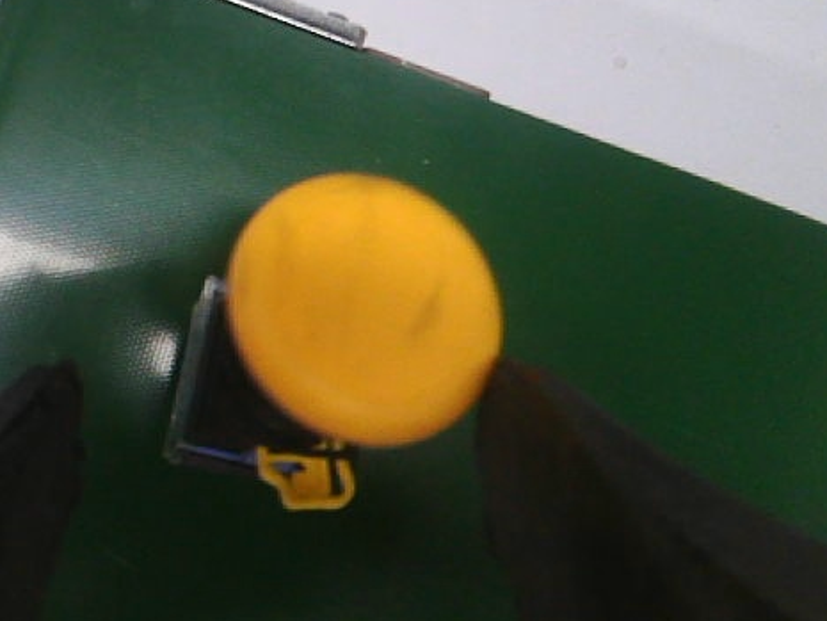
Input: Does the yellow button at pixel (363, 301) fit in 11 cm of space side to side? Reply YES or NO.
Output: YES
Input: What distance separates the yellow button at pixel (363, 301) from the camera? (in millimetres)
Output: 130
